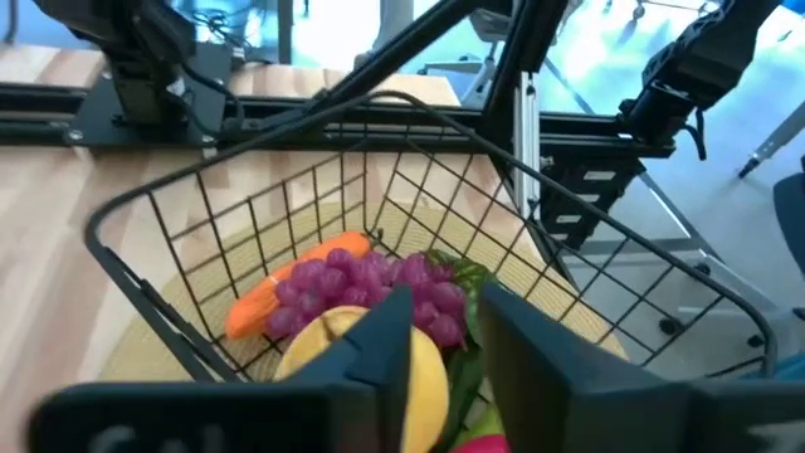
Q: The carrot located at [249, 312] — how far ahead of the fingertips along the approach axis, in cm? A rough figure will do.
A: The axial distance from the jaws to the carrot located at [249, 312] is 13 centimetres.
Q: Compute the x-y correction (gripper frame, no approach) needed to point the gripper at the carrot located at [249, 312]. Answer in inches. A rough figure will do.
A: To center the carrot located at [249, 312] on the tool axis, the gripper moves 4 inches to the left and 3 inches down.
